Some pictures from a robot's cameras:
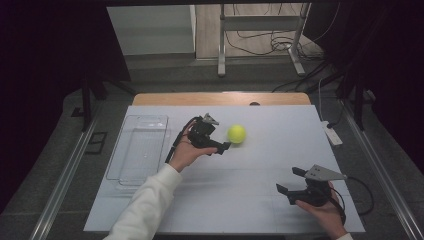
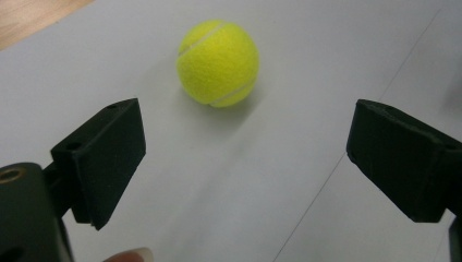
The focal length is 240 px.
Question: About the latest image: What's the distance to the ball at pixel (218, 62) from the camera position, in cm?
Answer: 16.2 cm

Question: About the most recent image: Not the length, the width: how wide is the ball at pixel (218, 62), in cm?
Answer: 6.1 cm

